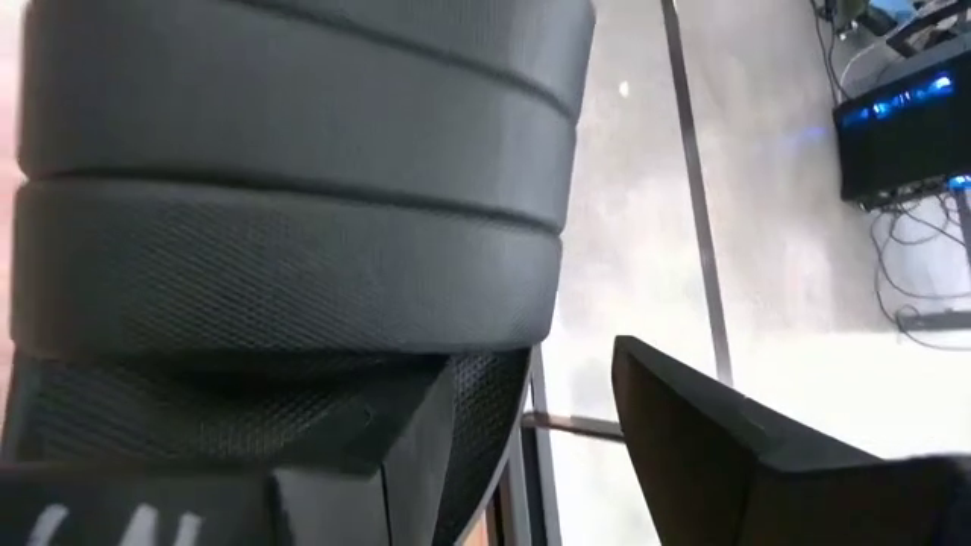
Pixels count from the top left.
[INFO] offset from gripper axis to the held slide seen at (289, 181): Left: 0.049 meters, up: 0.040 meters
